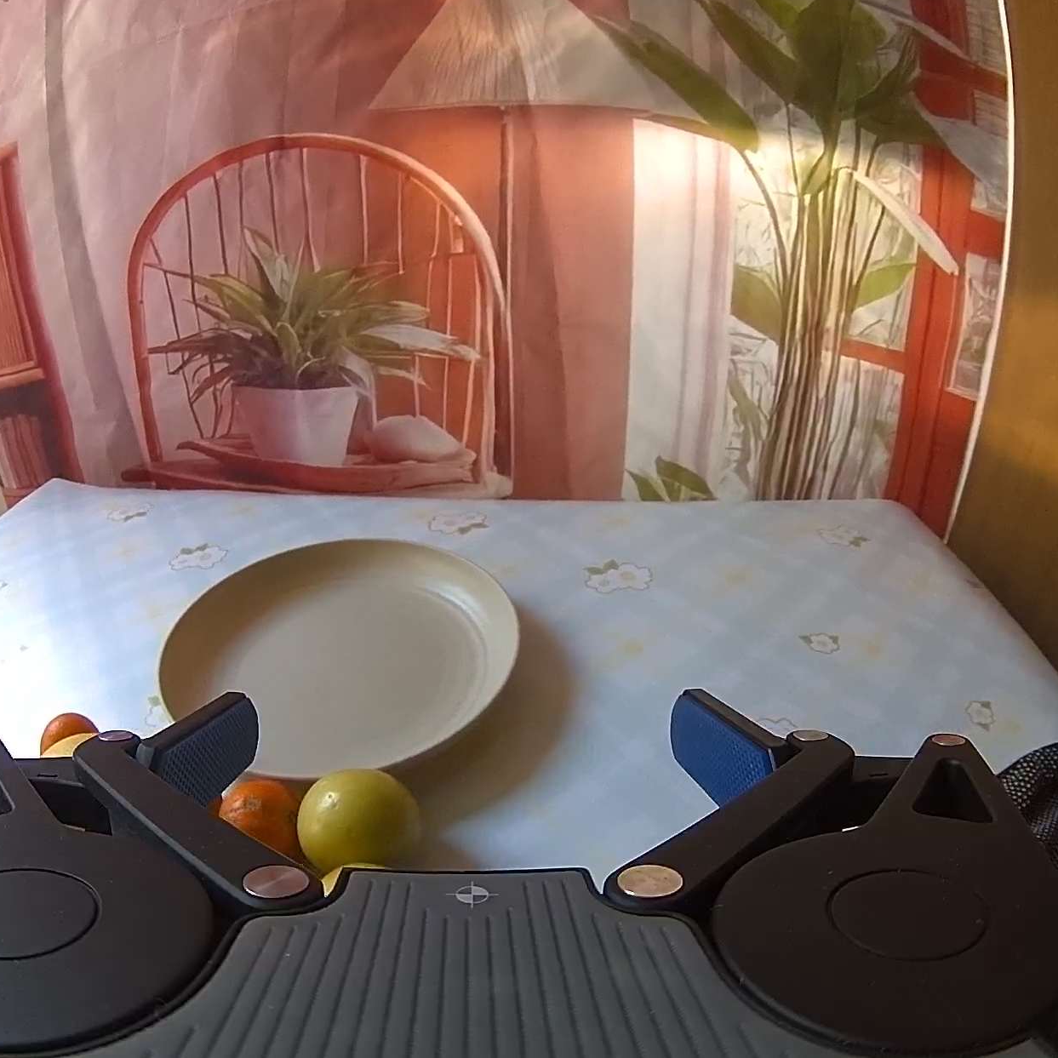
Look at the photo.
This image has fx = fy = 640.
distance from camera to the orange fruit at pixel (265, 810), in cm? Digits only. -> 22.6
